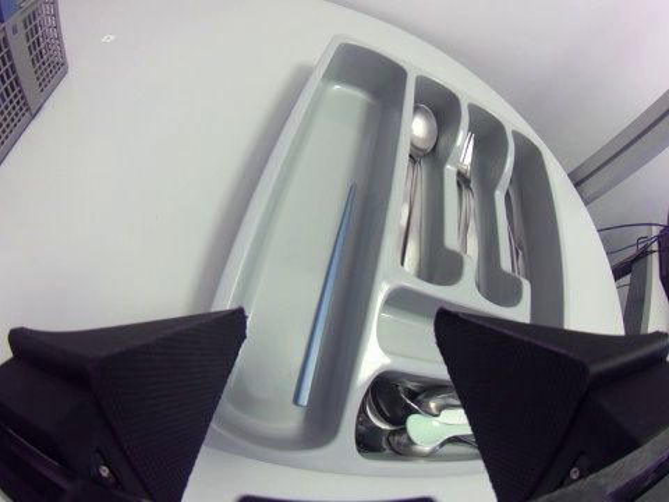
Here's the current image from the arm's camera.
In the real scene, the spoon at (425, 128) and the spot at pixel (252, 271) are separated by 224 millimeters, point to point.
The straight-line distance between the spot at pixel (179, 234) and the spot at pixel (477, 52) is 607 millimeters.
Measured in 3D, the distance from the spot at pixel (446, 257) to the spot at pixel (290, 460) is 178 millimeters.
